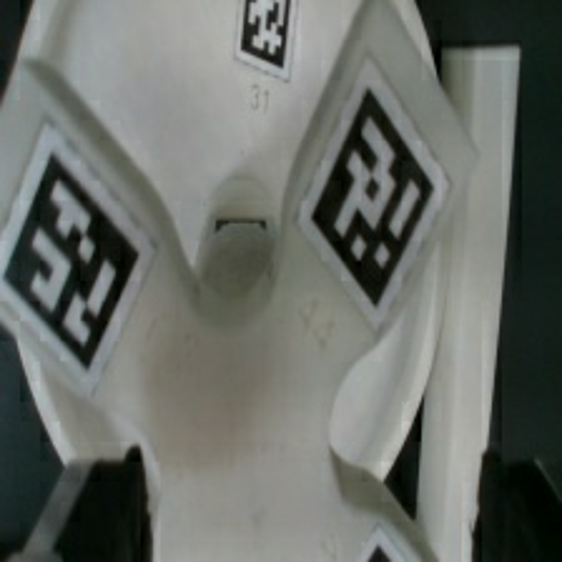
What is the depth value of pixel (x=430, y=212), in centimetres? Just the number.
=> 8.8
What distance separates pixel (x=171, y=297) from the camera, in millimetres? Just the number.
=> 83
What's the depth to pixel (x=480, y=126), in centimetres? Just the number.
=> 17.8
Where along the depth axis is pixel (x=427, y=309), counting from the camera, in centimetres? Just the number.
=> 20.3
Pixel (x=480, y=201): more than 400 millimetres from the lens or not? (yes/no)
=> No
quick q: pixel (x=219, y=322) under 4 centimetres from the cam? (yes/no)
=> No
